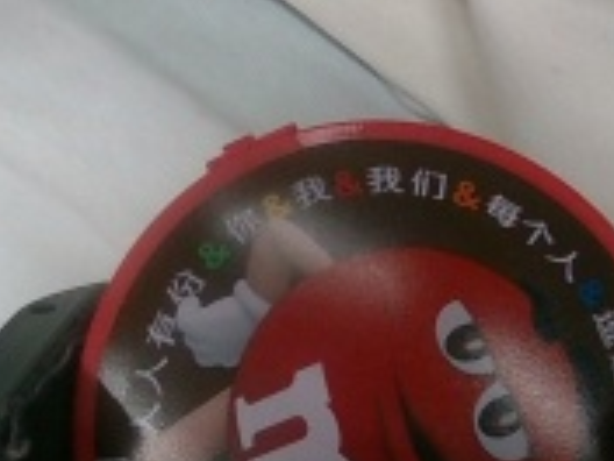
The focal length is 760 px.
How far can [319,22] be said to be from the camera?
0.160m

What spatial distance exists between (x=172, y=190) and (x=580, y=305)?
0.100 meters

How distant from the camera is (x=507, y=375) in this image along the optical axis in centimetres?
7.9

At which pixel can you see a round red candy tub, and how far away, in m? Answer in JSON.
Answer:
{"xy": [385, 424], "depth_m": 0.077}

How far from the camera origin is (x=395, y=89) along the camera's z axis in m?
0.163

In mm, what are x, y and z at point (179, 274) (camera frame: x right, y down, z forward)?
(-13, 5, 79)

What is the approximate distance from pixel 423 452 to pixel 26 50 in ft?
0.422

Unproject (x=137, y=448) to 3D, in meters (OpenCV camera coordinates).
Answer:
(-0.017, 0.023, 0.076)

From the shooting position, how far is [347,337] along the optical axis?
79mm

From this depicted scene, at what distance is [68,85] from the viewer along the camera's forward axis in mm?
164

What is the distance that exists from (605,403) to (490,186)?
0.026 m

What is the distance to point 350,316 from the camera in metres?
0.079

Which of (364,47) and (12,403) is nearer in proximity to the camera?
(12,403)

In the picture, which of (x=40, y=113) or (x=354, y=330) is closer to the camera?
(x=354, y=330)

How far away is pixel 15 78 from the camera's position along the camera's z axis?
0.163 meters

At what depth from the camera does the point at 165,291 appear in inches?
3.10

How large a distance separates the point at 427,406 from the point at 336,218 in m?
0.022
